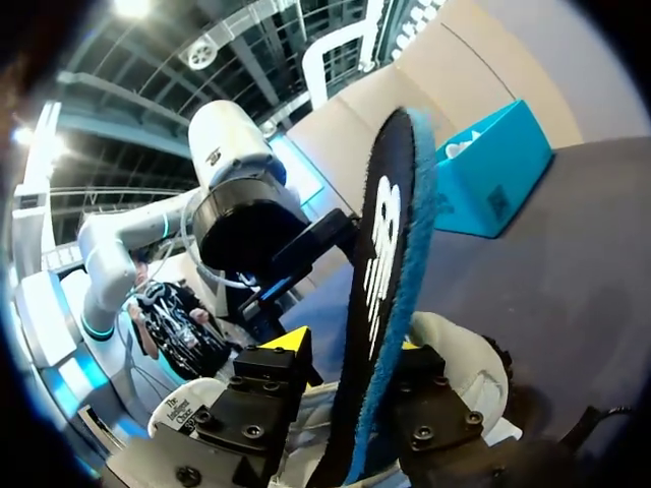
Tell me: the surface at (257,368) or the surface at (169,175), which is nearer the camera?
surface at (257,368)
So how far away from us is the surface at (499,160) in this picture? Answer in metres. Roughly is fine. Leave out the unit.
0.25
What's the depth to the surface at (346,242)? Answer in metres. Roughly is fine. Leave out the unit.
0.16
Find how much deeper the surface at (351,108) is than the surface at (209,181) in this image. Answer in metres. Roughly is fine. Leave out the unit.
1.56
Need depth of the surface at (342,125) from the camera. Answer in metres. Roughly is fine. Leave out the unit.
1.77
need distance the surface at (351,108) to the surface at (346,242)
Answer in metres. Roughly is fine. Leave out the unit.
2.08
